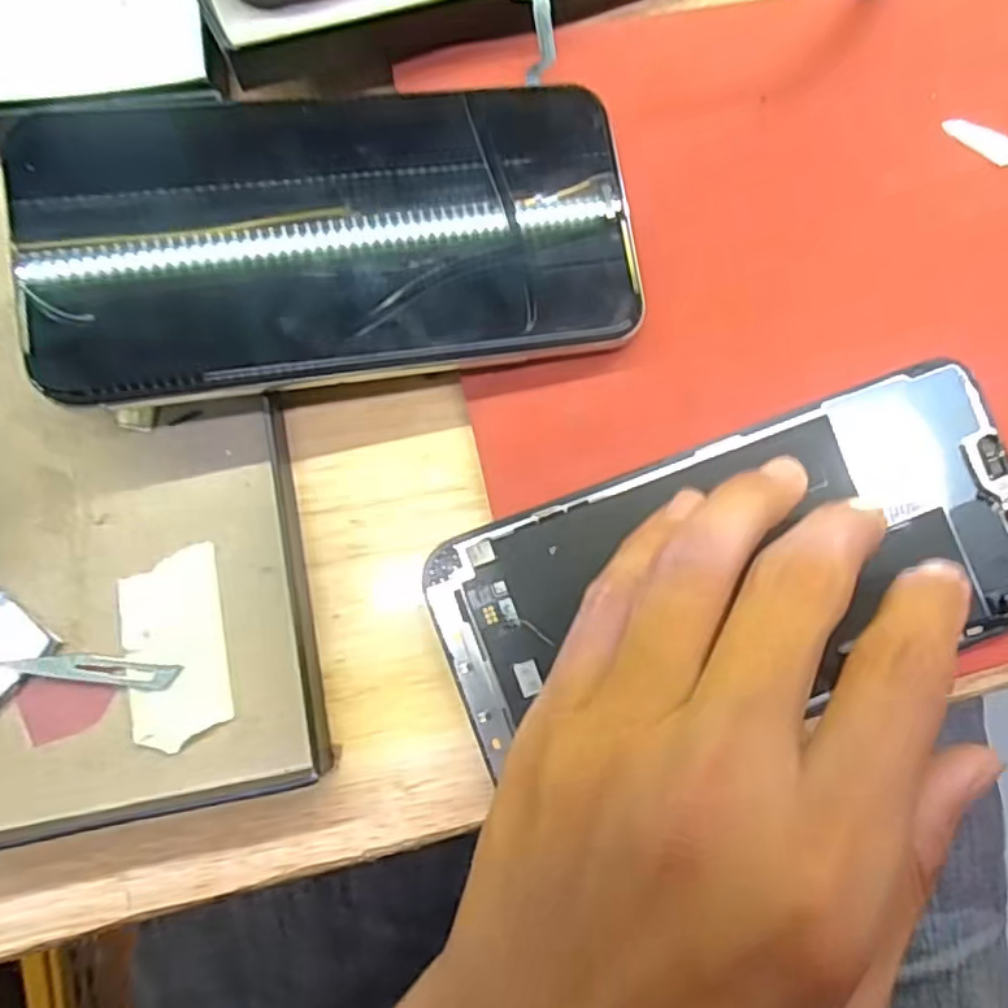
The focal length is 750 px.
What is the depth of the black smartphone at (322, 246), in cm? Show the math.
Opposite edges: (11, 266), (628, 217)
True span across the view ≈ 14.5 cm
Span in pixels = sqrt((628 - 11)^2 + (266 - 217)^2) = 619 px
Distance = focal length * true span / span in pixels = 750 * 14.5 / 619 = 17.6 cm
